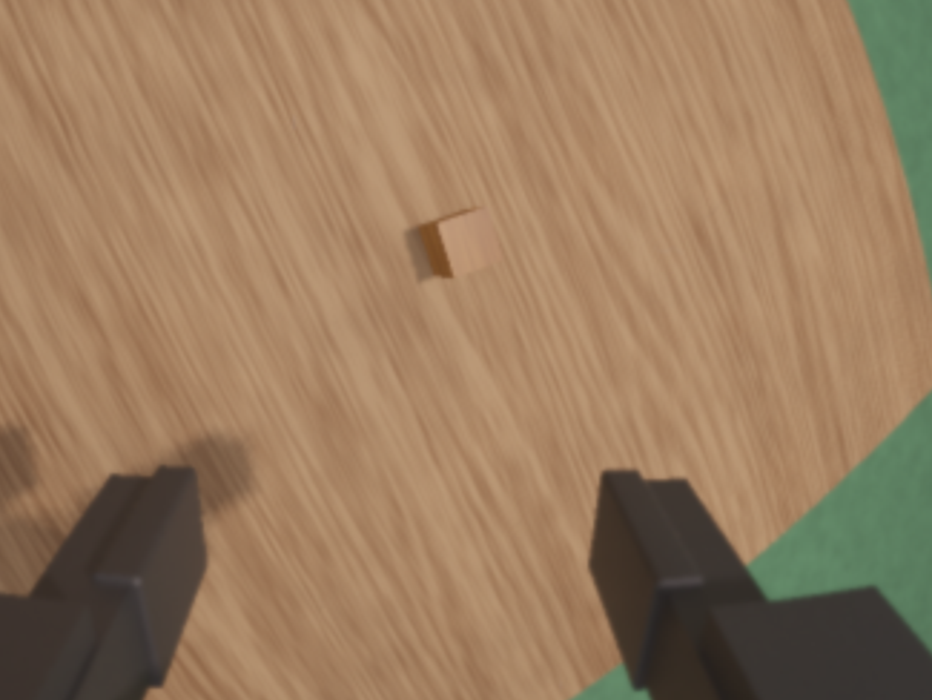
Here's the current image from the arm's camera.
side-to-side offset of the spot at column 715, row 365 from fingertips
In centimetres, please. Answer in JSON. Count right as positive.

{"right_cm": 13}

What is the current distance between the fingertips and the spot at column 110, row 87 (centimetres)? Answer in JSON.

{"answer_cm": 17}

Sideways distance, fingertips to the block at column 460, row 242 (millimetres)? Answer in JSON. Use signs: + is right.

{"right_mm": 19}

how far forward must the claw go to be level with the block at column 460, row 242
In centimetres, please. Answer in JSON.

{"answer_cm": 13}

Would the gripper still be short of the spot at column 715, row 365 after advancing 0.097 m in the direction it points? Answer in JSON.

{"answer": true}

